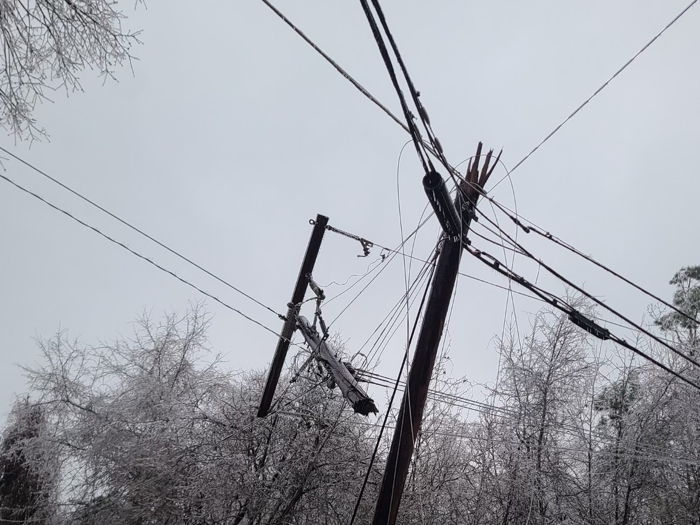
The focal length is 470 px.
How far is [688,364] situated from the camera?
38.3 ft

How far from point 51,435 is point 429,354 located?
11415 millimetres

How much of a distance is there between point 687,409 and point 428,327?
9623 mm

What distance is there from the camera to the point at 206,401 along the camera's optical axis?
35.9 feet

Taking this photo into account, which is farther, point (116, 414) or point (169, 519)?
point (116, 414)

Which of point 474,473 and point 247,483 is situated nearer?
point 247,483

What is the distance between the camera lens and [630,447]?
36.1 feet

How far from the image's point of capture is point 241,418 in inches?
352

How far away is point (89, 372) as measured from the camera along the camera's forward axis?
12.3 metres

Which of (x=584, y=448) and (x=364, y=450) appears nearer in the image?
(x=364, y=450)

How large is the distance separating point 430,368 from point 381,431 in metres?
0.92

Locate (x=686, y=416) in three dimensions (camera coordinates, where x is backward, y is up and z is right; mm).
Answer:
(-10912, -3605, 7893)

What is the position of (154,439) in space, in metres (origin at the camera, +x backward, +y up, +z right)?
(-9.30, -3.53, -3.89)

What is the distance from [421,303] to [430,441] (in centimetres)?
753

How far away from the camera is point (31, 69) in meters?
3.69

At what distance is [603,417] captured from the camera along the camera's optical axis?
1326 centimetres

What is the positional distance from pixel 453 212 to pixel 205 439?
687 cm

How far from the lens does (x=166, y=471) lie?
8429 mm

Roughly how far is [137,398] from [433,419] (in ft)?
23.8

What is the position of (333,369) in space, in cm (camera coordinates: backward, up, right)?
(-670, -154, -24)

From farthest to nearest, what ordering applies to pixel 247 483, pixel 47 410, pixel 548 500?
1. pixel 47 410
2. pixel 548 500
3. pixel 247 483

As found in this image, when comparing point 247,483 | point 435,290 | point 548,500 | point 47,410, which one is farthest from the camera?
point 47,410

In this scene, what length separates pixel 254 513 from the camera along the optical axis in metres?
8.56
